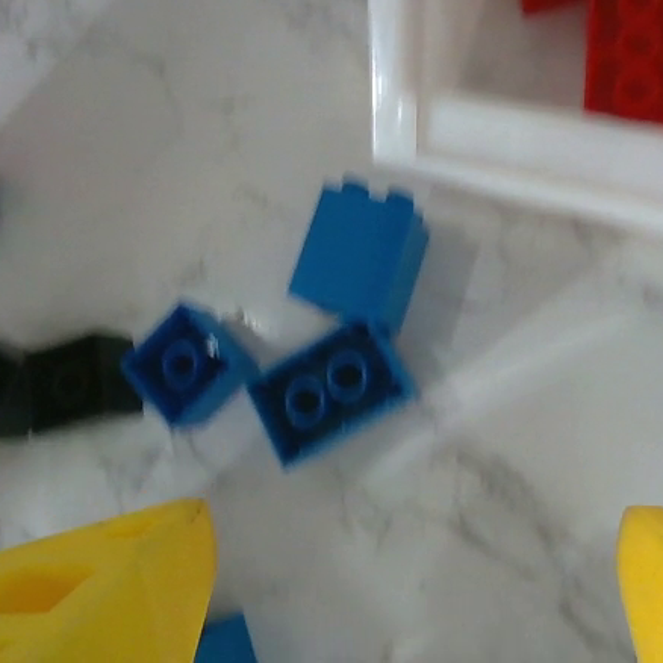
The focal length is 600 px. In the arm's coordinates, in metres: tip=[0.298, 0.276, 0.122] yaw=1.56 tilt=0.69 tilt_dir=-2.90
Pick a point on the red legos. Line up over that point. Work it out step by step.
Red legos: pixel (641, 35)
Going straight down, the gripper lands at: (483, 488)
Offset right in the image ≈ 0.056 m
Offset up in the image ≈ 0.137 m
Image right, in the arm's axes = (cos(yaw), sin(yaw)) = (cos(1.56), sin(1.56)) = (0.011, 1.000)
Image up, in the arm's axes = (-sin(yaw), cos(yaw)) = (-1.000, 0.011)
Move = offset right × image right + offset up × image up = 0.056 × (0.011, 1.000) + 0.137 × (-1.000, 0.011) = (-0.136, 0.058) m
New position = tip + move = (0.298, 0.276) + (-0.136, 0.058) = (0.162, 0.334) m
Distance to move = √((-0.136)² + 0.058²) = 0.148 m
Lined up before the move (within 0.02 m)? 0.148 ≥ 0.02, so no
